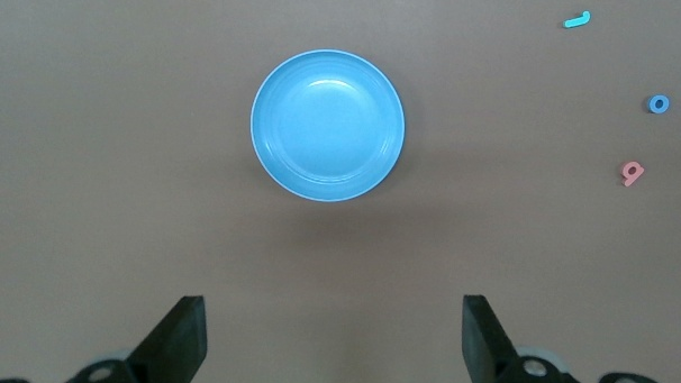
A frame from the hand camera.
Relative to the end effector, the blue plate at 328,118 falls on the left.
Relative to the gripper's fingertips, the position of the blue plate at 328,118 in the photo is higher.
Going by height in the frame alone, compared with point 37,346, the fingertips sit higher.
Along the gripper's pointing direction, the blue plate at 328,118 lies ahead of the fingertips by 42 centimeters.
